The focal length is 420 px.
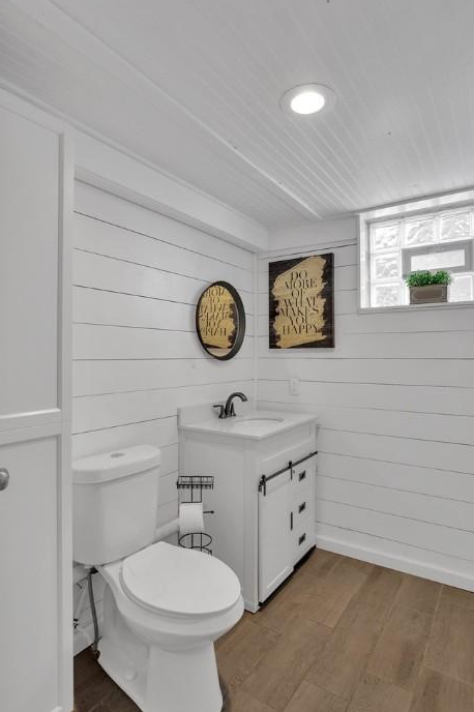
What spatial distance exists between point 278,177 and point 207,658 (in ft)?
6.89

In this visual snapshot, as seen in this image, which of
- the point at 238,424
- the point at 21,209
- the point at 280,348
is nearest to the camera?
the point at 21,209

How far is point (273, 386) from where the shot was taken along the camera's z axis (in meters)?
2.97

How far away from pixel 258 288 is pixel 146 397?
1.31m

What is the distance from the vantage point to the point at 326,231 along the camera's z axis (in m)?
2.76

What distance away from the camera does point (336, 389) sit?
272 centimetres

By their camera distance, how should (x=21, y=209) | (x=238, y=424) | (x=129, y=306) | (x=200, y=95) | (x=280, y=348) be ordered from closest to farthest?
(x=21, y=209) → (x=200, y=95) → (x=129, y=306) → (x=238, y=424) → (x=280, y=348)

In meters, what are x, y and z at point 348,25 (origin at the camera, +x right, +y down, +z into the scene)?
(0.31, -0.92, 1.16)

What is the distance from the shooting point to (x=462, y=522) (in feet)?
7.63

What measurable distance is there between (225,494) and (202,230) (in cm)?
151

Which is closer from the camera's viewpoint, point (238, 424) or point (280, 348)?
point (238, 424)

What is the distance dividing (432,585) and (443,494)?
501 mm

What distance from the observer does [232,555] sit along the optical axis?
2144 mm

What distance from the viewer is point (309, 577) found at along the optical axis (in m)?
2.40

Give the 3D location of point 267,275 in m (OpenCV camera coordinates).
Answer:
(0.22, -0.57, 3.01)

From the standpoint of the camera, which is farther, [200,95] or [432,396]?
[432,396]

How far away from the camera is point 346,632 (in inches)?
76.8

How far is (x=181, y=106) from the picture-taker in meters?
1.52

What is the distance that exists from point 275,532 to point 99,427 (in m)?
1.07

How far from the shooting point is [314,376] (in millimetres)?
2812

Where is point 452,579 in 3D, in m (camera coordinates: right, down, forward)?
(1.19, 1.23, 2.33)

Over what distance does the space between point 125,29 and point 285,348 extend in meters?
2.05

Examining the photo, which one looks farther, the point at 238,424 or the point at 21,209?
the point at 238,424
